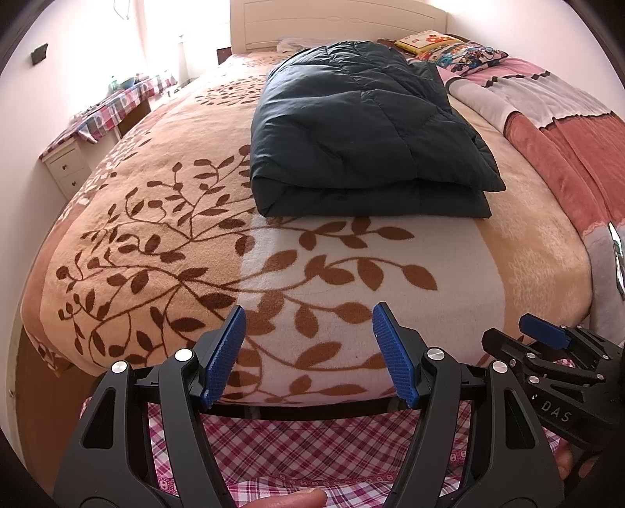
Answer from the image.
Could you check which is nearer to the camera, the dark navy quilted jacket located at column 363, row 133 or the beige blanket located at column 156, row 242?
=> dark navy quilted jacket
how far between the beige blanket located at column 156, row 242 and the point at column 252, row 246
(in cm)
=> 11.0
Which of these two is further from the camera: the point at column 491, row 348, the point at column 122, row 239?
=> point at column 122, row 239
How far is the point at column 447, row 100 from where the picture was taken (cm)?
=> 22.0
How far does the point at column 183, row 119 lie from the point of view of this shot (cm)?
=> 43.2
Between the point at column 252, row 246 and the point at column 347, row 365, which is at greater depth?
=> point at column 252, row 246
